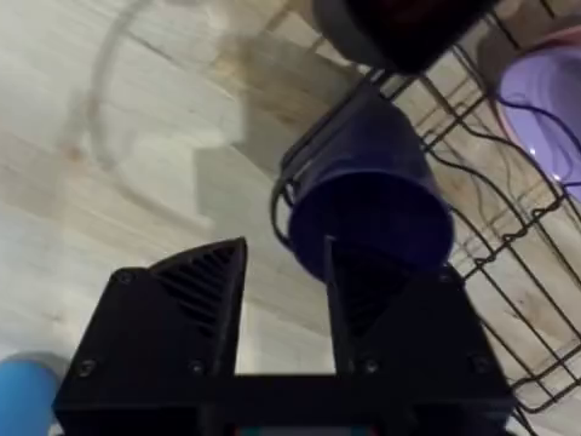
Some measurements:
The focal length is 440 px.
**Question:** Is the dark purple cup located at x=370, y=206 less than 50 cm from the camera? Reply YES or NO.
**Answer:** YES.

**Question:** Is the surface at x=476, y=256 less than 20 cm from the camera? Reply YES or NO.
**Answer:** NO.

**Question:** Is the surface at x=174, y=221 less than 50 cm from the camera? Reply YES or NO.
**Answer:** YES.

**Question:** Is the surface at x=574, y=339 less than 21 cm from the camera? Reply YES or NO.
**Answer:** NO.

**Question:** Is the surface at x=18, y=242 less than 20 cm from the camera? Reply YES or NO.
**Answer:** NO.

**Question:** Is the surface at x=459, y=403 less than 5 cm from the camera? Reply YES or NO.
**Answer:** NO.

